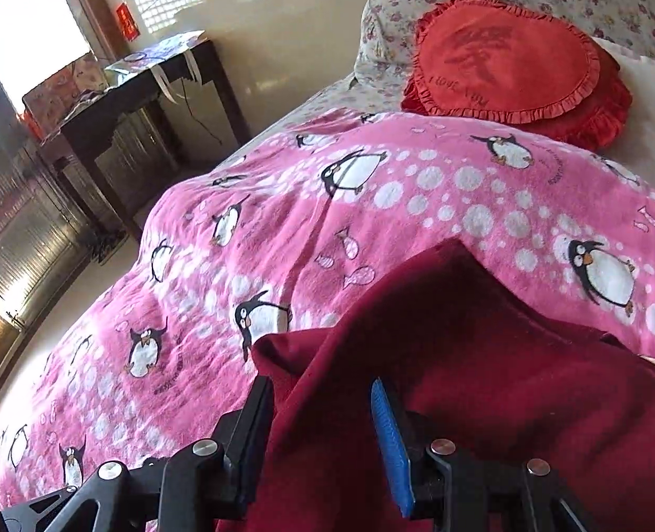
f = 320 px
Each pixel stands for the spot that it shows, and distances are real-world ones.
As the crow flies, pixel (154,250) to pixel (358,402) is 31 centimeters.
Pixel (476,216) sits deeper in the scene than pixel (358,402), by 5 centimeters.
The range from the camera to pixel (345,369) is 13 centimeters.
The estimated depth of pixel (154,250) from the camera is 34 centimeters.
Pixel (444,267) is at a depth of 14 centimeters.
